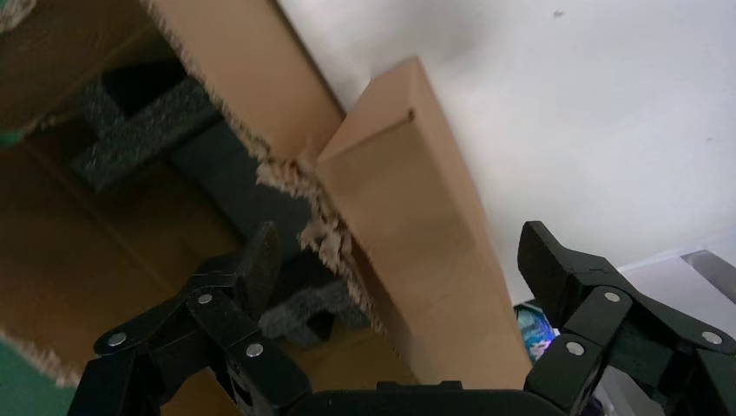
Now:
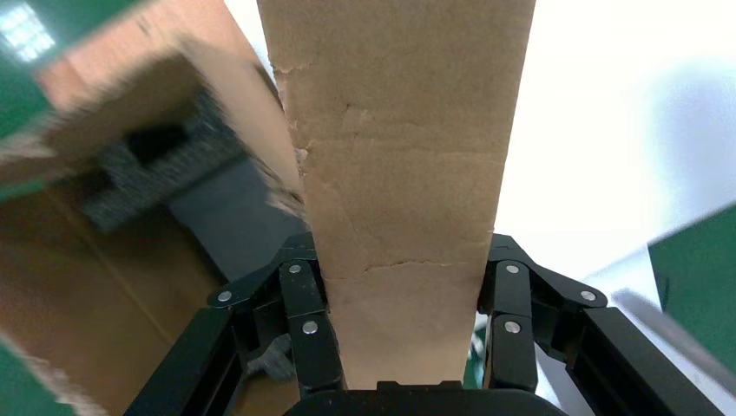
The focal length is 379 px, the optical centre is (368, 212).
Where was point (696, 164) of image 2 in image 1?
out of view
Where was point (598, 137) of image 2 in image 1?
[719, 41]
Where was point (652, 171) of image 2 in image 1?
out of view
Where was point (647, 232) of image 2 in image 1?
out of view
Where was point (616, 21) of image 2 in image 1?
out of view
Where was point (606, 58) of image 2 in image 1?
out of view
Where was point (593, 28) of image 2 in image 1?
out of view
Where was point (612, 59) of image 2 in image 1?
out of view
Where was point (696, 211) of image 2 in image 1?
out of view
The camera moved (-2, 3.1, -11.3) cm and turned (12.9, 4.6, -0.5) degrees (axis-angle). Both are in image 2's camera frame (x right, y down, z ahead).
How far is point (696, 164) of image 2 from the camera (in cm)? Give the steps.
In image 1: out of view, so can't triangulate
Depth by eye ≈ 49.6 cm
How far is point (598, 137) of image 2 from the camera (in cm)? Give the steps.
In image 1: (719, 41)
Lens distortion: small
Corrected for the turn = (719, 41) rotated by (-12.9, -4.6, 0.5) degrees = (647, 146)
Parallax in x = 647 - 598 = 49 px
Pixels from centre = 647 - 368 = 279 px
Depth = (focal length * move right - pixels from centre * move ahead) / parallax = (379 * (-2) - 279 * (-11.3)) / 49 = (-758 - (-3152.7)) / 49 = 2394.7 / 49 = 48.9 cm
